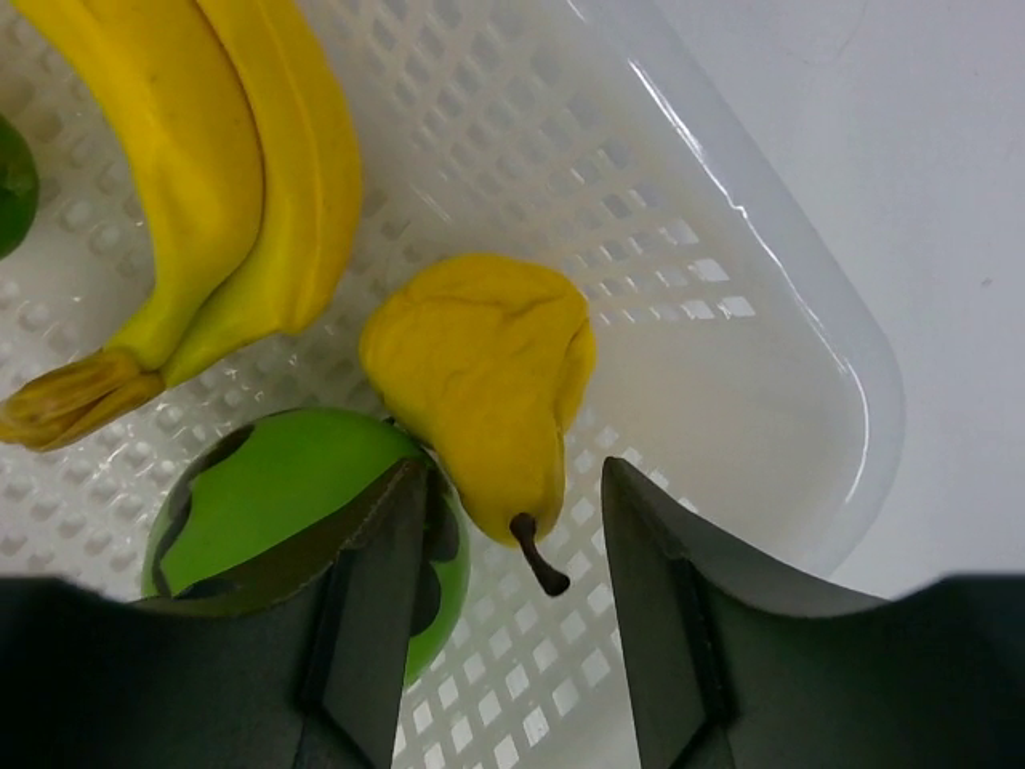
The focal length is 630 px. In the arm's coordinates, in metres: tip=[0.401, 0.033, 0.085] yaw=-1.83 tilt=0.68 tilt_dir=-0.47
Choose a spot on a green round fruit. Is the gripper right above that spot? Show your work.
Green round fruit: at (273, 497)
Spot straight below the gripper: (511, 473)
Gap right in the picture ~ -0.054 m
Gap up in the picture ~ -0.003 m
Picture right, in the arm's axes = (cos(yaw), sin(yaw)) = (cos(-1.83), sin(-1.83)) = (-0.256, -0.967)
Picture up, in the arm's axes = (-sin(yaw), cos(yaw)) = (0.967, -0.256)
Move = gap right * picture right + gap up * picture up = -0.054 * (-0.256, -0.967) + (-0.003) * (0.967, -0.256) = (0.011, 0.053) m
Target = tip + move = (0.401, 0.033) + (0.011, 0.053) = (0.412, 0.086) m
Length of the move = sqrt(0.011**2 + 0.053**2) = 0.054 m
Lined up (within 0.02 m)? 0.054 >= 0.02, so no
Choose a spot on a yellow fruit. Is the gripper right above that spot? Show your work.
Yellow fruit: at (481, 385)
Spot straight below the gripper: (511, 473)
Gap right in the picture ~ -0.006 m
Gap up in the picture ~ 0.020 m
Picture right, in the arm's axes = (cos(yaw), sin(yaw)) = (cos(-1.83), sin(-1.83)) = (-0.256, -0.967)
Picture up, in the arm's axes = (-sin(yaw), cos(yaw)) = (0.967, -0.256)
Move = gap right * picture right + gap up * picture up = -0.006 * (-0.256, -0.967) + 0.020 * (0.967, -0.256) = (0.021, 0.001) m
Target = tip + move = (0.401, 0.033) + (0.021, 0.001) = (0.422, 0.034) m
Length of the move = sqrt(0.021**2 + 0.001**2) = 0.021 m
Lined up (within 0.02 m)? 0.021 >= 0.02, so no
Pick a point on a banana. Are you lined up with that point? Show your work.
Banana: at (209, 177)
Spot straight below the gripper: (511, 473)
Gap right in the picture ~ -0.061 m
Gap up in the picture ~ 0.067 m
Picture right, in the arm's axes = (cos(yaw), sin(yaw)) = (cos(-1.83), sin(-1.83)) = (-0.256, -0.967)
Picture up, in the arm's axes = (-sin(yaw), cos(yaw)) = (0.967, -0.256)
Move = gap right * picture right + gap up * picture up = -0.061 * (-0.256, -0.967) + 0.067 * (0.967, -0.256) = (0.080, 0.042) m
Target = tip + move = (0.401, 0.033) + (0.080, 0.042) = (0.481, 0.075) m
Length of the move = sqrt(0.080**2 + 0.042**2) = 0.090 m
Lined up (within 0.02 m)? 0.090 >= 0.02, so no
